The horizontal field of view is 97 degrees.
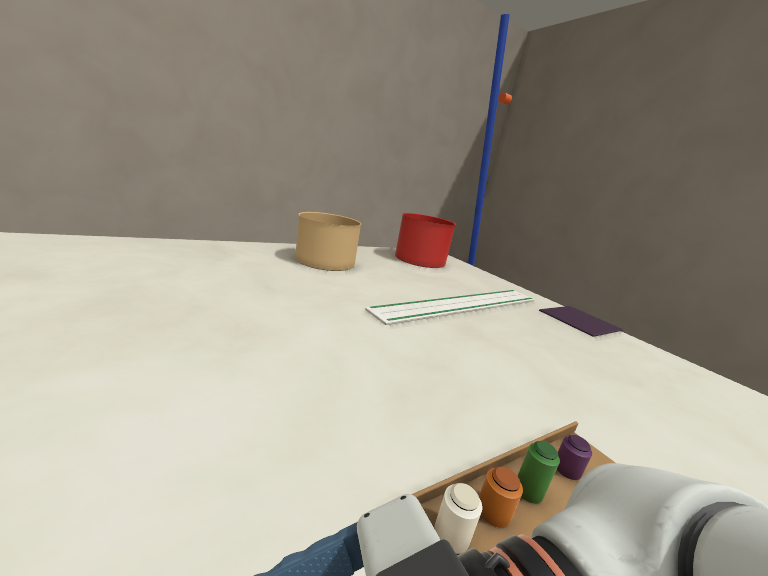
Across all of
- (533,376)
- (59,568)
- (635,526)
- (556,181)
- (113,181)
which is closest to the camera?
(635,526)

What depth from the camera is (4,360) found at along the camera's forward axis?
2.254 feet

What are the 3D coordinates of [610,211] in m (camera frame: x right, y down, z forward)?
(2.006, -0.678, 3.021)

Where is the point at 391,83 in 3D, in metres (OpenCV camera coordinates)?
(0.068, -1.855, 3.093)

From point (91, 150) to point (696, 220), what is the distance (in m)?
4.27

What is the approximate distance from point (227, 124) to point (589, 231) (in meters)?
3.23

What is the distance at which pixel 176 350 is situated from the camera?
2.682 ft

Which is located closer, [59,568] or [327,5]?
[59,568]

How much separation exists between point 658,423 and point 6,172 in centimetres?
341.1

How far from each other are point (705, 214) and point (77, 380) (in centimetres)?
354.1

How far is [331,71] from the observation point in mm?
2802

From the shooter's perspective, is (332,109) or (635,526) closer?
(635,526)

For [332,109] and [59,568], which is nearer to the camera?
[59,568]

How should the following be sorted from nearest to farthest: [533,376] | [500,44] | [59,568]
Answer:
[59,568] → [533,376] → [500,44]

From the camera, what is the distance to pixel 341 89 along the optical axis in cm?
289.3

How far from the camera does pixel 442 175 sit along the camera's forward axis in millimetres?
3759

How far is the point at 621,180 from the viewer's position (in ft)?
9.65

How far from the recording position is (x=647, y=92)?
2765 millimetres

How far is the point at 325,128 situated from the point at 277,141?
0.44m

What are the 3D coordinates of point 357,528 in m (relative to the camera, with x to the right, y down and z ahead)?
(-0.017, 0.154, 0.218)

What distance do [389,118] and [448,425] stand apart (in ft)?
10.21

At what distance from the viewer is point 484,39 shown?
341.0 cm

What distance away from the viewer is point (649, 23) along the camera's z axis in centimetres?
273.9
